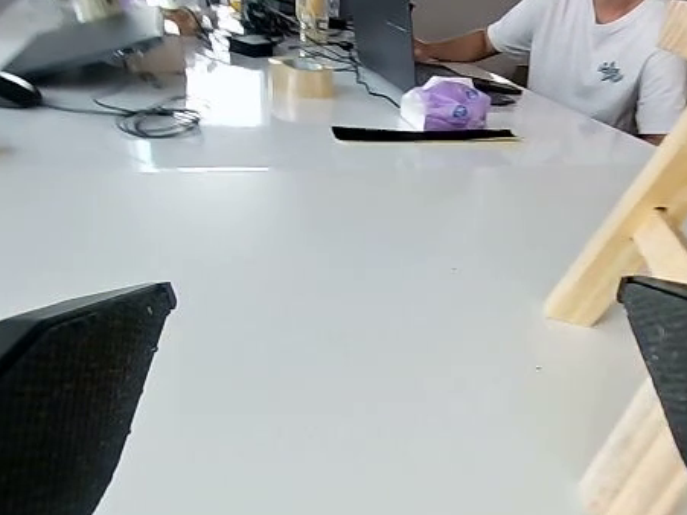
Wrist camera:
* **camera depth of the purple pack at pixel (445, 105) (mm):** 709
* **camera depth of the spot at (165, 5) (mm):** 1176
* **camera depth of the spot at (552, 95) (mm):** 1130
